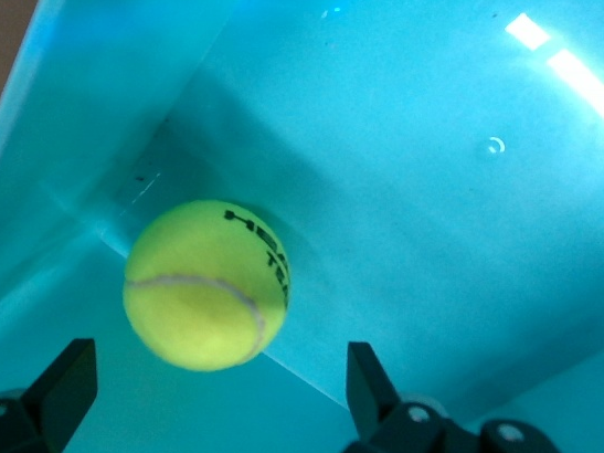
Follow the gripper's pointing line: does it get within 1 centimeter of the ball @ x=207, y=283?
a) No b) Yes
a) No
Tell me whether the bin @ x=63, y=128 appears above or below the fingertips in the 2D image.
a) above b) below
a) above
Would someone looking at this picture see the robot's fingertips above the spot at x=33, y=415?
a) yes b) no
a) yes
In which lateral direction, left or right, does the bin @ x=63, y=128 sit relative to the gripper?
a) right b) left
b) left
